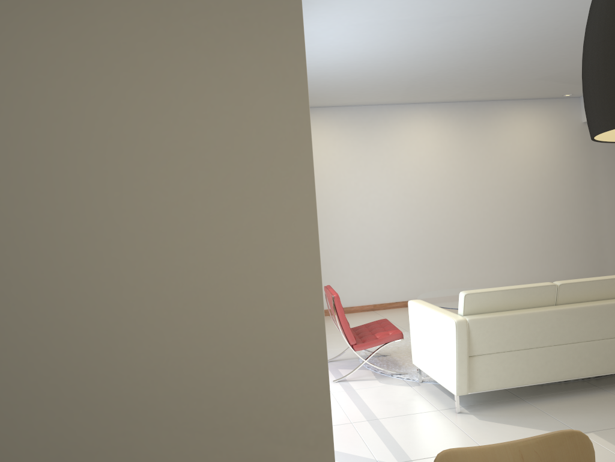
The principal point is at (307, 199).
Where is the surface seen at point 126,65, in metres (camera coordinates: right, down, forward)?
(-0.71, -0.52, 2.08)

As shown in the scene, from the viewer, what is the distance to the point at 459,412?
13.3 feet

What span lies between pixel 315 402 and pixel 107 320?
0.88 metres

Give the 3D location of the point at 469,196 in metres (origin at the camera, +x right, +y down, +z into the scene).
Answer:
(2.62, -0.05, 8.56)

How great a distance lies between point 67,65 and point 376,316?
6.44m

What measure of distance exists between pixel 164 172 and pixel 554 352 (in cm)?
343

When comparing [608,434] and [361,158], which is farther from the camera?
[361,158]

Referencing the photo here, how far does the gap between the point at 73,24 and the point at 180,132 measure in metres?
0.57

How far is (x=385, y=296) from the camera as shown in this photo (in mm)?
8269

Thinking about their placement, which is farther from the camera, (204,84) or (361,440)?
(361,440)

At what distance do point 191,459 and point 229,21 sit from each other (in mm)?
1736

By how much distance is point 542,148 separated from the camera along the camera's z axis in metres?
8.81

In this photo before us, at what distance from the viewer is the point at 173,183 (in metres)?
2.10

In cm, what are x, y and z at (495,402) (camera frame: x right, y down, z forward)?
(148, 160, 420)

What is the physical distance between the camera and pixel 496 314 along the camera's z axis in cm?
399

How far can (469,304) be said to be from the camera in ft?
13.1

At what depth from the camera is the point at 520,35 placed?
528cm

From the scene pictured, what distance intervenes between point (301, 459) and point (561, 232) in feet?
26.0

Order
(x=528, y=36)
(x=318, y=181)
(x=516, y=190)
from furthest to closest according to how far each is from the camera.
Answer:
(x=516, y=190), (x=318, y=181), (x=528, y=36)

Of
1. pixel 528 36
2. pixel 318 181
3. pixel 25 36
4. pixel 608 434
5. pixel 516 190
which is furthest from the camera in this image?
pixel 516 190

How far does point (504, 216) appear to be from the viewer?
8.65 m

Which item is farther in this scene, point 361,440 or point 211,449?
point 361,440

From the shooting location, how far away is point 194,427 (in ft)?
6.82
